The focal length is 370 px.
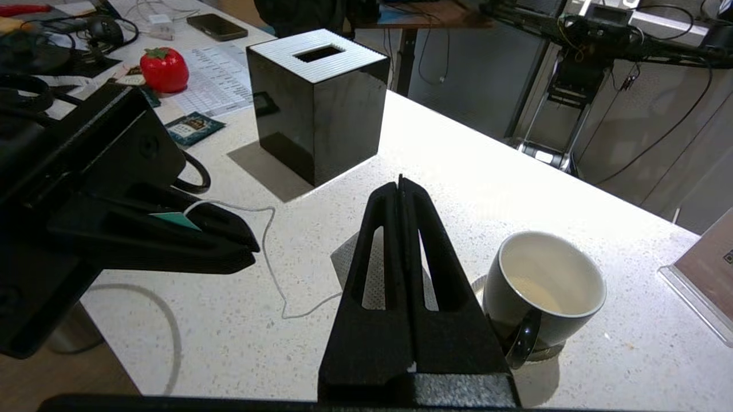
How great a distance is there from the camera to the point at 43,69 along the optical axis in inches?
26.40

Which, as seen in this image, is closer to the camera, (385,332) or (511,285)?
(385,332)

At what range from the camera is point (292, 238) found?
453mm

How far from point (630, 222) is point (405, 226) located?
0.554 metres

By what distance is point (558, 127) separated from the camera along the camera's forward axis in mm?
1274

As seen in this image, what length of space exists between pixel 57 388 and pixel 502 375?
144.1cm

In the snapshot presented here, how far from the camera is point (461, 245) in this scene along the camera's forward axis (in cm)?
46.4

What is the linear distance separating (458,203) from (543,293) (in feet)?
0.702

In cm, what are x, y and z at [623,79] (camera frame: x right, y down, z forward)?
(87.5, -43.1, 120.5)

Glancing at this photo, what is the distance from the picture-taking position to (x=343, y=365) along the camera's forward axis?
0.068 m

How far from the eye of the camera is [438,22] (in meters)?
1.184

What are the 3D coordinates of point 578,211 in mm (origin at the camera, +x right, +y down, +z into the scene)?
(312, 6, 525)

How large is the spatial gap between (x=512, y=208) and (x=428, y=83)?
1.352m

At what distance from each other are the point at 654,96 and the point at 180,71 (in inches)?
55.59

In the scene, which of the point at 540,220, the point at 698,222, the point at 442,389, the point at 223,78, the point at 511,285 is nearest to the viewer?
the point at 442,389

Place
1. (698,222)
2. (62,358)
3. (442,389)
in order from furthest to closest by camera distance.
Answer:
(62,358)
(698,222)
(442,389)

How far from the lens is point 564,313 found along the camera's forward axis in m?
0.310

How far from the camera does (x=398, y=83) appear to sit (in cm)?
157.9

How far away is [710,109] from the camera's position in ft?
3.674

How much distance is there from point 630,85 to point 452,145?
986mm

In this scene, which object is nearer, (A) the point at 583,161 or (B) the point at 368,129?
(B) the point at 368,129

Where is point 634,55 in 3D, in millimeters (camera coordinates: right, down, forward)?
(797, -445, 1052)
